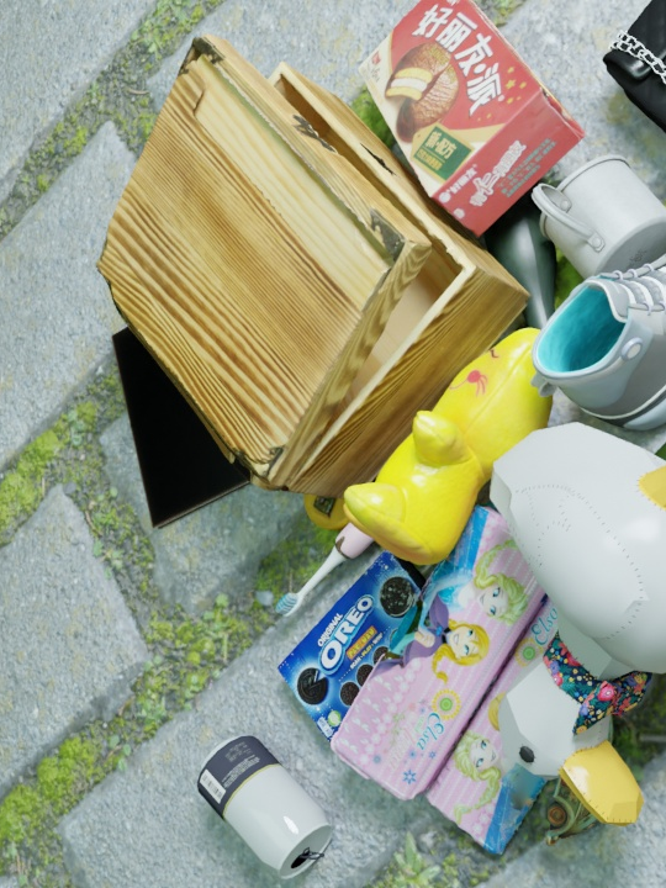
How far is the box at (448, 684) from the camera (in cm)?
86.8
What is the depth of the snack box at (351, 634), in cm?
94.2
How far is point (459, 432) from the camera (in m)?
0.796
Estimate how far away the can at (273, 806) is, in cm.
94.2
